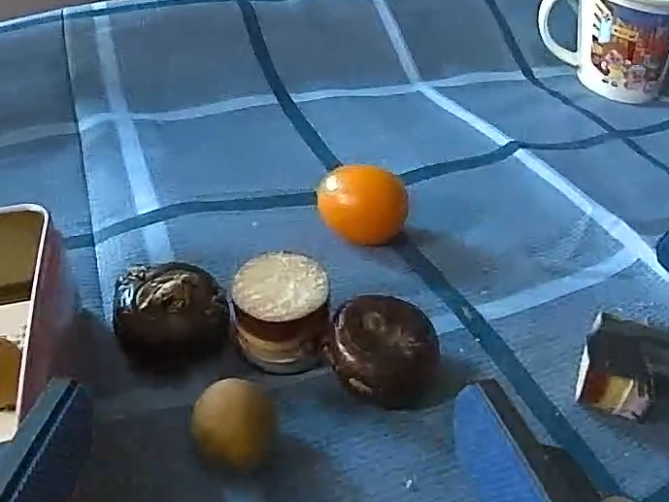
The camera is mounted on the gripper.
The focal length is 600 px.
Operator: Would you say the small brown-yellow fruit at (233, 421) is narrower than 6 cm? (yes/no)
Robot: Yes.
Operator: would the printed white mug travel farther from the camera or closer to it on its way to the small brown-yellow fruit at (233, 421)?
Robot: closer
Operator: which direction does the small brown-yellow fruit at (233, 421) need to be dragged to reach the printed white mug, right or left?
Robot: right
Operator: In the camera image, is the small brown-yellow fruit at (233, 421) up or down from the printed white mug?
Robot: down
